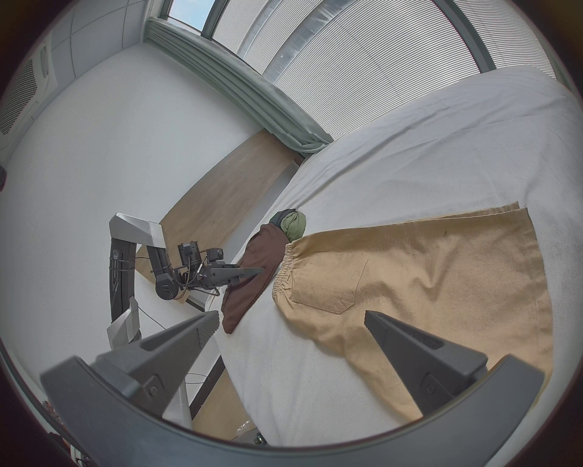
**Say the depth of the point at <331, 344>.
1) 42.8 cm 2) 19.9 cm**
2) 19.9 cm

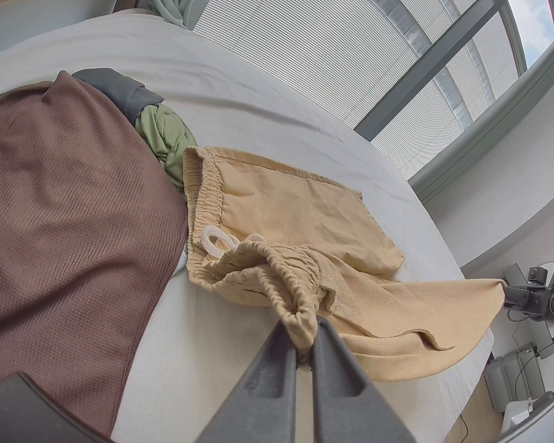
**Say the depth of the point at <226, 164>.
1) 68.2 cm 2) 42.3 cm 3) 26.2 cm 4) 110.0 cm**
3) 26.2 cm

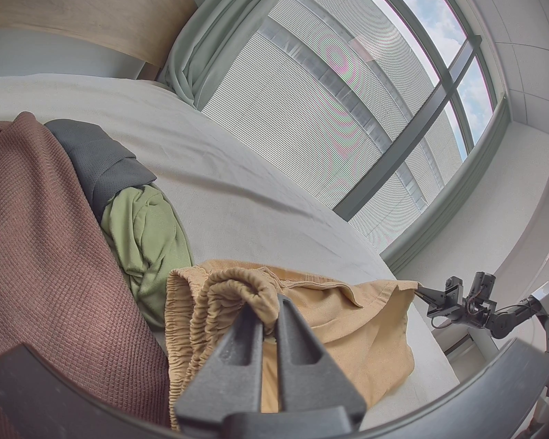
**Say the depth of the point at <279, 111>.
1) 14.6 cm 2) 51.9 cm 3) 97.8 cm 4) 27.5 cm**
3) 97.8 cm

